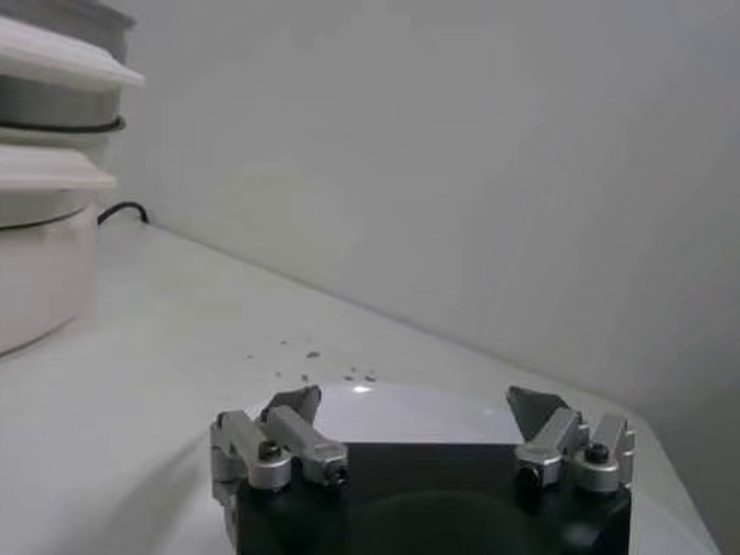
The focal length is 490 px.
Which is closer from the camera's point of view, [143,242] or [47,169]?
[47,169]

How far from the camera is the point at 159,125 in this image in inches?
23.77

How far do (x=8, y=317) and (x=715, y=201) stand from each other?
1.846ft

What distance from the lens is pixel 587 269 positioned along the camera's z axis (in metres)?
0.490

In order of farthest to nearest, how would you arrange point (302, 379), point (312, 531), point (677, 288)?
1. point (677, 288)
2. point (302, 379)
3. point (312, 531)

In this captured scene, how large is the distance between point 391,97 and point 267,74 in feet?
0.479

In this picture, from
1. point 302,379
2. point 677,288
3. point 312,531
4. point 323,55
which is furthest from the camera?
point 323,55

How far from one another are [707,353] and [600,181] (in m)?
0.203

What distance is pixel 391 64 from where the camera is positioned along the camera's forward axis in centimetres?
50.8

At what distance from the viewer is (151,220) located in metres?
0.641

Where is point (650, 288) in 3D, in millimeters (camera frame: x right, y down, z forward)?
(279, 11, 476)

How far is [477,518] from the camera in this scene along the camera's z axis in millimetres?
128

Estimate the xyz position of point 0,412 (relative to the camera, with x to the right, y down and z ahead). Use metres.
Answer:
(-0.204, 0.075, 0.281)

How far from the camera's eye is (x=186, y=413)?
323 mm

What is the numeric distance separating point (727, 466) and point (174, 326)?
0.564m

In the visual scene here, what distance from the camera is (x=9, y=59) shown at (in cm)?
21.7

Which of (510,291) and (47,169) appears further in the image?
(510,291)

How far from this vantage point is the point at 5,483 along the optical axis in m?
0.241

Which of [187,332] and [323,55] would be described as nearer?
[187,332]

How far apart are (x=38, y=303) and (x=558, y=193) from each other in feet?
1.446

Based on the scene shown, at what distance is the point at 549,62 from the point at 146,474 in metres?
0.462

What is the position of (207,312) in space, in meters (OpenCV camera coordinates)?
(-0.148, 0.032, 0.458)

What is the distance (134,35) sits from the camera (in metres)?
0.590
